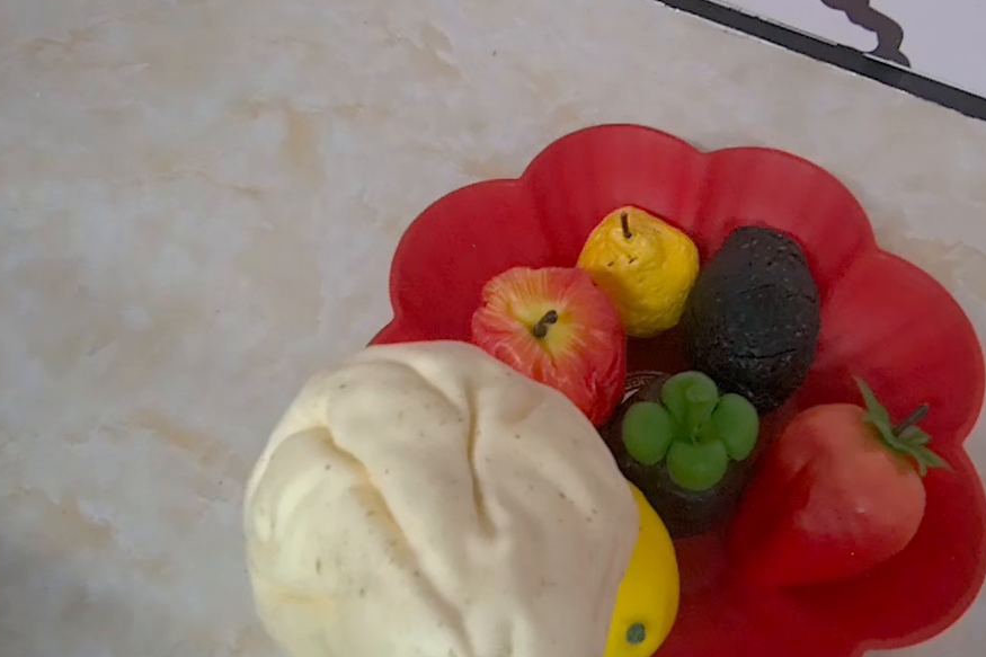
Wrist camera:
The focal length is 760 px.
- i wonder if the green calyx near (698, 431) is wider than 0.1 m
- No
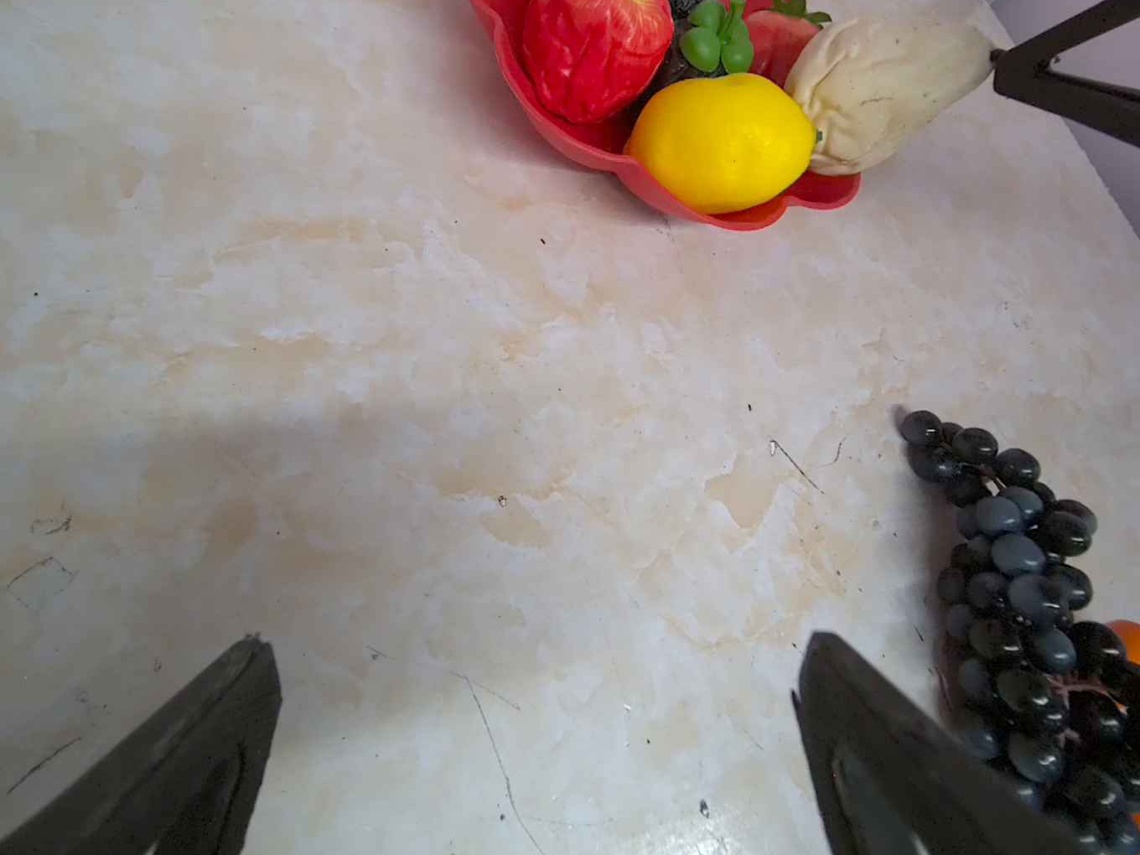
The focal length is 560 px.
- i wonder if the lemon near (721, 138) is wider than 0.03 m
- Yes
